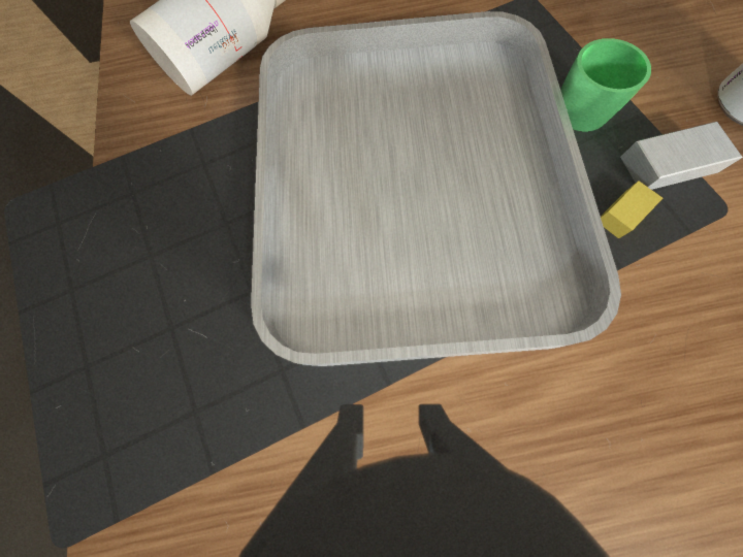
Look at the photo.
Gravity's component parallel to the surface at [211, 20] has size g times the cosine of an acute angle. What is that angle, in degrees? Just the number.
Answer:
39
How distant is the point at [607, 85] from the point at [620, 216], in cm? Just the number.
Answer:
11.2
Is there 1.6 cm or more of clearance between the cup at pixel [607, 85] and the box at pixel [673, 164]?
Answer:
Yes
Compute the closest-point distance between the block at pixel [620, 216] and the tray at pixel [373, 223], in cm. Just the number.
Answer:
1.4
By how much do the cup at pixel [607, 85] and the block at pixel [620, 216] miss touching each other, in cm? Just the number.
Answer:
5.3
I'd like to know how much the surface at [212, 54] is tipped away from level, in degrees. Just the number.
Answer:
86
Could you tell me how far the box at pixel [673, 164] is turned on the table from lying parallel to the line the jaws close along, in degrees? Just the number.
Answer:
14
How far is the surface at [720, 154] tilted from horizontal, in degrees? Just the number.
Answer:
0
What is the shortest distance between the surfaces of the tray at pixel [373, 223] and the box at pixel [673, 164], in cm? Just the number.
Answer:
4.4
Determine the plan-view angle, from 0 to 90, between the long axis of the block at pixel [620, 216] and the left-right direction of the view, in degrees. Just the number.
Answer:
43
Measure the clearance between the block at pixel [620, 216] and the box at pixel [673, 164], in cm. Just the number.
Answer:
0.6
